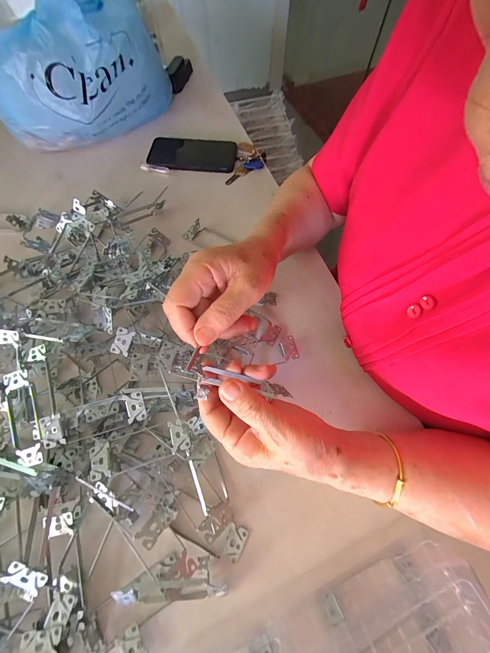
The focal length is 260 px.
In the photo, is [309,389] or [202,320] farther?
[309,389]

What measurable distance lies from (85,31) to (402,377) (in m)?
0.69

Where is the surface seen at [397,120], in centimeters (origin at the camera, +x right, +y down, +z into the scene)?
(12.6, -17.0, 21.2)

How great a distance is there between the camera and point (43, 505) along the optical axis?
0.936 ft

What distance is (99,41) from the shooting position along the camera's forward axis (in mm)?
421

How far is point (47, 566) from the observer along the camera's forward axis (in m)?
0.26

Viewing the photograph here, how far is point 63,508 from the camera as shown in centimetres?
28.2

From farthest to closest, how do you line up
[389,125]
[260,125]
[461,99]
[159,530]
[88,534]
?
[260,125], [88,534], [159,530], [389,125], [461,99]

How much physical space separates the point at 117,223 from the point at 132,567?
441 millimetres

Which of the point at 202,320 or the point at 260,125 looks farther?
the point at 260,125

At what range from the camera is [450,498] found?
0.23 metres

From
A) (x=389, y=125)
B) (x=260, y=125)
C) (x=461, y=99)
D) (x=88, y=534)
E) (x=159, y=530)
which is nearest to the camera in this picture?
(x=461, y=99)

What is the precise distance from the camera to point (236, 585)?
0.861 ft

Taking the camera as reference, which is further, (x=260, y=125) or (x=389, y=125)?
(x=260, y=125)

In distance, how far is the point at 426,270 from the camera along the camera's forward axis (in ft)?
0.71

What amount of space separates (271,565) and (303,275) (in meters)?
0.35

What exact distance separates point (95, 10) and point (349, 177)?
21.91 inches

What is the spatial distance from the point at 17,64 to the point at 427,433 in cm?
81.3

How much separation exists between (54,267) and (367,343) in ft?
1.39

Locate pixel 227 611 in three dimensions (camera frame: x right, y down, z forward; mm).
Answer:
(-17, 283, 255)

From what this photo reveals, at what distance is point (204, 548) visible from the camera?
0.884 ft

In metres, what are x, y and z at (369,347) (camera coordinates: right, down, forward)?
(0.131, 0.022, 0.270)

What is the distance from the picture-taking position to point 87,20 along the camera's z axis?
423mm
